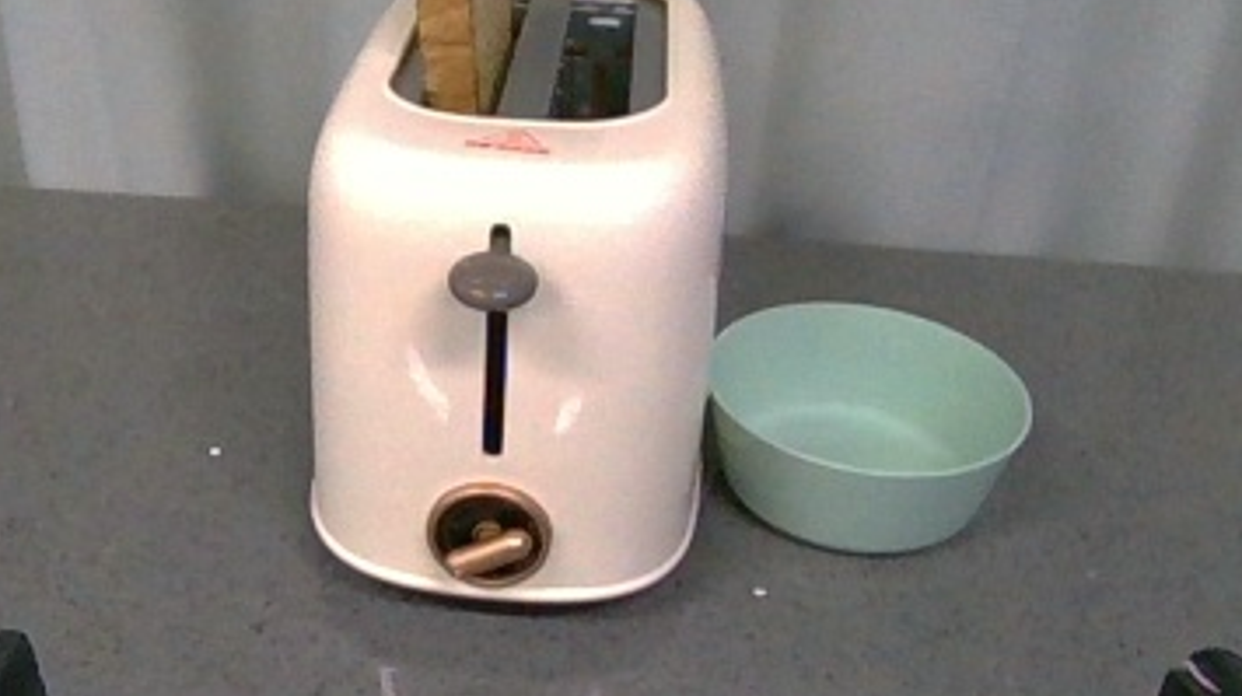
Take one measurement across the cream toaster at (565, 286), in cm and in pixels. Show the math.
True size ≈ 12.2 cm
Opposite edges: (309, 286), (715, 286)
Size in pixels = 715 - 309 = 406 px
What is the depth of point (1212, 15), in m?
0.656
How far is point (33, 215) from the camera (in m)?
0.750
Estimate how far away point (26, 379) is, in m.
0.602
